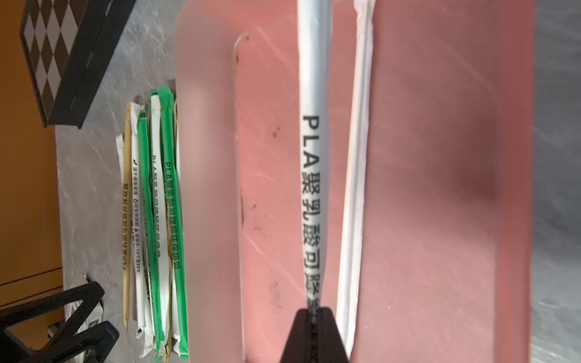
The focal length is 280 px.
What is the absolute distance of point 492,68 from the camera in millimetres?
112

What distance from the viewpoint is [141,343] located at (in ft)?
1.14

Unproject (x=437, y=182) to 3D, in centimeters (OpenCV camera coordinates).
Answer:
(7.2, 0.0, 13.0)

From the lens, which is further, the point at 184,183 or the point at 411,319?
the point at 184,183

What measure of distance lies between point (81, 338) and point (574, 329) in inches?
10.70

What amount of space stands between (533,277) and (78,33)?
0.41 meters

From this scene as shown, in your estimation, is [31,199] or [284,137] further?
[31,199]

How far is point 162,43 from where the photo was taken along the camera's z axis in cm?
27.2

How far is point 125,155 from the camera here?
317 millimetres

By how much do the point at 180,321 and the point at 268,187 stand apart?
0.16m

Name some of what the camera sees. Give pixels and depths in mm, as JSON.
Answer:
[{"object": "white printed straw", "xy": [313, 138], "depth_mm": 84}, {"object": "black-and-grey chequered board", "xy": [71, 10], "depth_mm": 300}]

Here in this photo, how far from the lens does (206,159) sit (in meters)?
0.20

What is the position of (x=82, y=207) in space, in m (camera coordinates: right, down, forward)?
(-0.300, 0.034, 0.434)

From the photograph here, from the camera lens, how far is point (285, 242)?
193mm

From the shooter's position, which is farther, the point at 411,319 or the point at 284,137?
the point at 284,137

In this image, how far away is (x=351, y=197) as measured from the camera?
0.512ft

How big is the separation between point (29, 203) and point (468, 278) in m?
0.66

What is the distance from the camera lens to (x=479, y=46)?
0.373ft
